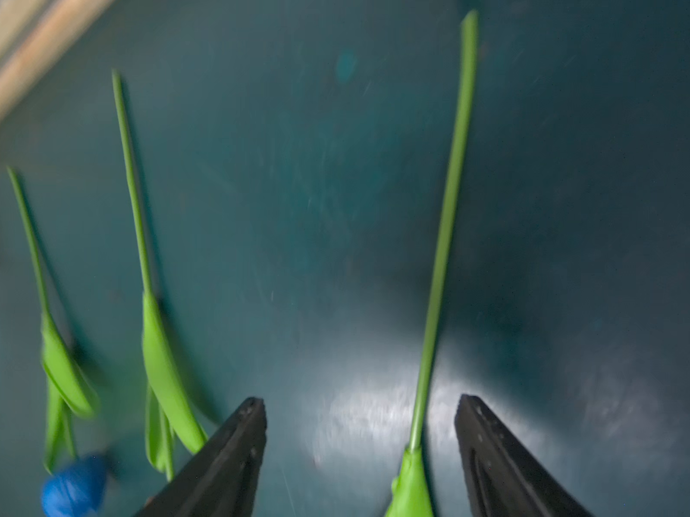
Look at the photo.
camera-to-spot at <614, 349> distance	10.4 cm
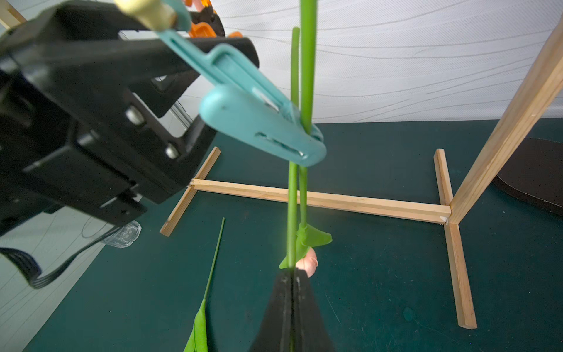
camera-to-spot at <208, 177> distance	60.1 cm
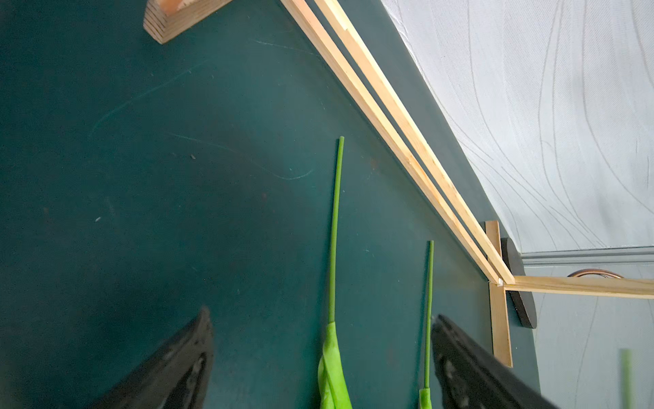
camera-to-spot at <235, 179> distance	15.3 cm
